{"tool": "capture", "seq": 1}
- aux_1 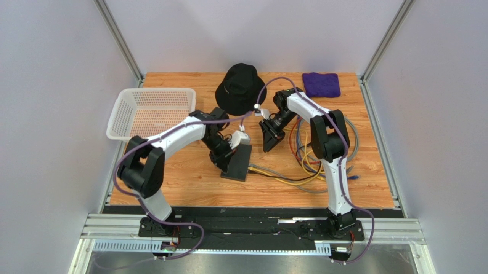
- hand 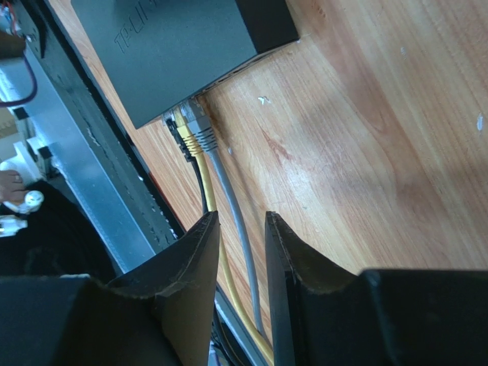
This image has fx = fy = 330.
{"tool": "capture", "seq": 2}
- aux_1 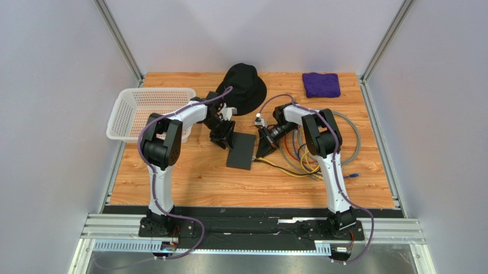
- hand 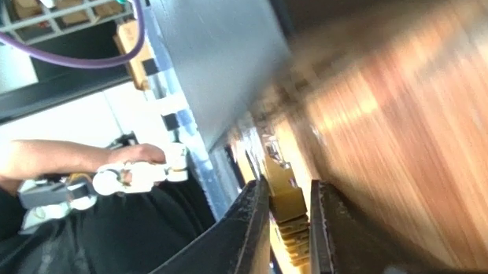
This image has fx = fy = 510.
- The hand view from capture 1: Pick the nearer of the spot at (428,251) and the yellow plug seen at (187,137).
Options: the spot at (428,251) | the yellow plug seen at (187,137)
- the spot at (428,251)
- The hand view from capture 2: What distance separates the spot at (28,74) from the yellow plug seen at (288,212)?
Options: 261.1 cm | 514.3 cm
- 514.3 cm
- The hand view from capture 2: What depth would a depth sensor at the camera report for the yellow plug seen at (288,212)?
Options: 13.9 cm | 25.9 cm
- 13.9 cm
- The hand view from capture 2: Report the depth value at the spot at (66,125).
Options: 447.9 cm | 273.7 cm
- 447.9 cm
